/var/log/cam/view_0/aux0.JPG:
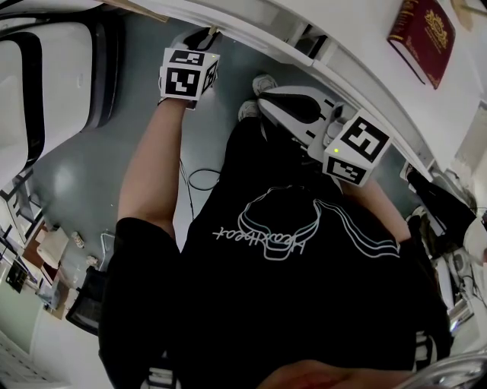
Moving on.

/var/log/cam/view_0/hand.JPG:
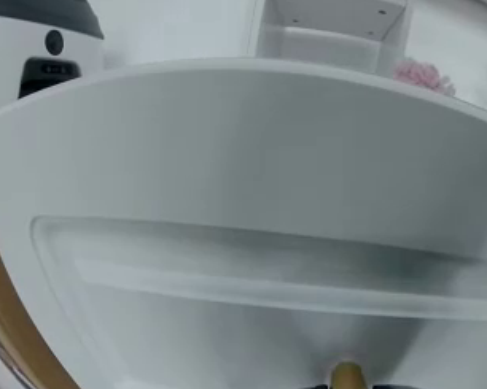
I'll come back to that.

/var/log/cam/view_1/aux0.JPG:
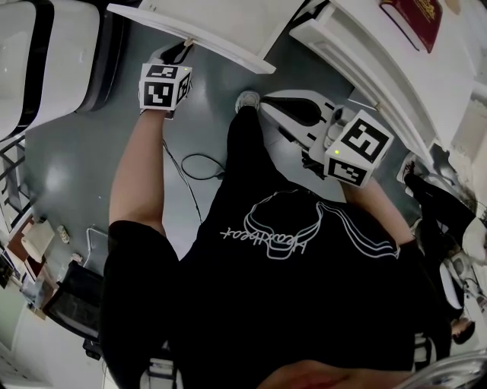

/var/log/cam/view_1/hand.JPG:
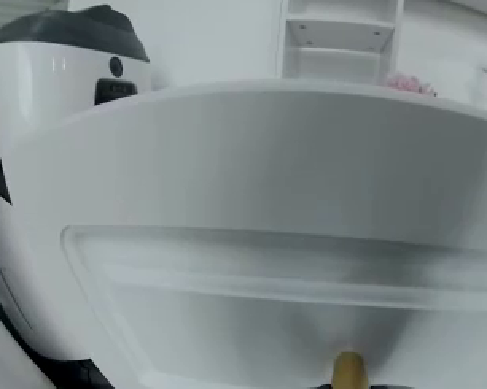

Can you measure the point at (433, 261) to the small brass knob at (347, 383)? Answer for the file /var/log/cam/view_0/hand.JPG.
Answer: 67 mm
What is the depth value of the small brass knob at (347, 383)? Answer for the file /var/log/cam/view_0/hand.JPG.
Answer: 75 mm
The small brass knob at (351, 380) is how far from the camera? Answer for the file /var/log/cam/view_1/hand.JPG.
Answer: 79 mm
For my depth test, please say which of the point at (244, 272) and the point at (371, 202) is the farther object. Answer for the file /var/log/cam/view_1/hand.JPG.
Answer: the point at (244, 272)
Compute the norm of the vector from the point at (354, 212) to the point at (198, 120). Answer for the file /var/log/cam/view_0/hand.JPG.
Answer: 62 mm
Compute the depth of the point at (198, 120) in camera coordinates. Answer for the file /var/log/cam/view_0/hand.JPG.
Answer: 89 mm
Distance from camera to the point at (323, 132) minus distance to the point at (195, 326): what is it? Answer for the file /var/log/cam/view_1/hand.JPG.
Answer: -34 mm
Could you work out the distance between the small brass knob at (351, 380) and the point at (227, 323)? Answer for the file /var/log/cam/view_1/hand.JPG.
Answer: 68 mm
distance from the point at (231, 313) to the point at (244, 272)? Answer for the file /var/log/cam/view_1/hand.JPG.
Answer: 24 mm
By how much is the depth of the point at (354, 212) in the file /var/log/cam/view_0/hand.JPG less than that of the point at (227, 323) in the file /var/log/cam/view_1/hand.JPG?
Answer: 34 mm
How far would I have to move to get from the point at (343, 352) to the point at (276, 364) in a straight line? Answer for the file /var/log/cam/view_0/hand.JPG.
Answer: 34 mm
